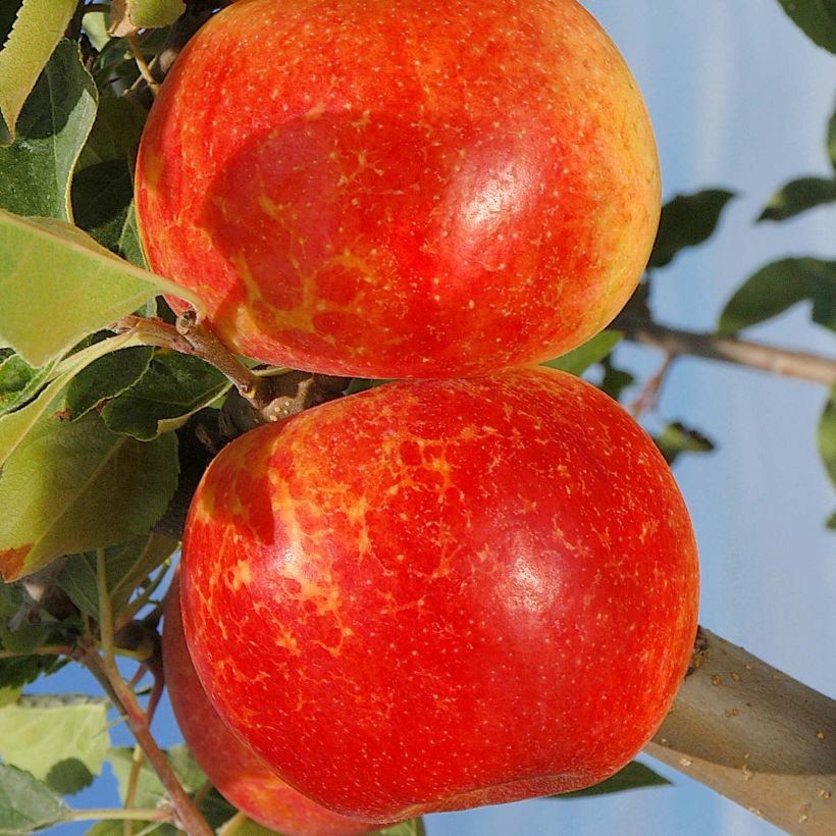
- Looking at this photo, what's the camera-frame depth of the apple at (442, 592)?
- ~24.9 centimeters
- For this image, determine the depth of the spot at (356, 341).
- ~24.4 centimeters
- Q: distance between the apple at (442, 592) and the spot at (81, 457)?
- ~7.1 centimeters
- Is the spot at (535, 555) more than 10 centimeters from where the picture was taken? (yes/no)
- yes
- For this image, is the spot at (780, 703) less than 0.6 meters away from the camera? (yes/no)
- yes
